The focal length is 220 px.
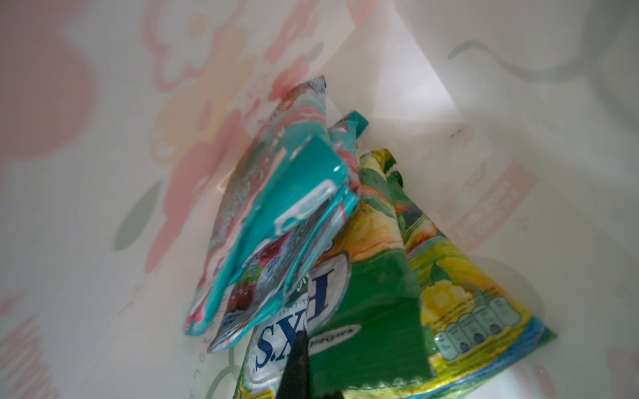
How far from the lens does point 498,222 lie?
162 millimetres

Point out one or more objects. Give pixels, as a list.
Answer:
- green-yellow snack (377, 311)

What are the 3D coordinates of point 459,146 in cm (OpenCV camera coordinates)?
(11.9, -5.0, 17.4)

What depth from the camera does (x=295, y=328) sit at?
0.382 ft

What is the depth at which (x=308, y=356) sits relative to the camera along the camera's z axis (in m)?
0.08

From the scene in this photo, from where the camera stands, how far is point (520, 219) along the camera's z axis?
0.16 metres

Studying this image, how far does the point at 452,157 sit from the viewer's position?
177 millimetres

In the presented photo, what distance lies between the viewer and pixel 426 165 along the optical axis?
0.607 feet

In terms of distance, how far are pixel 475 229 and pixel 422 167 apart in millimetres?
59

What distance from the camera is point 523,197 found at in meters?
0.16

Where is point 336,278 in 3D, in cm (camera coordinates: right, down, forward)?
(1.4, 2.9, 10.8)

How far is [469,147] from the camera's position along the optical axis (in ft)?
0.56
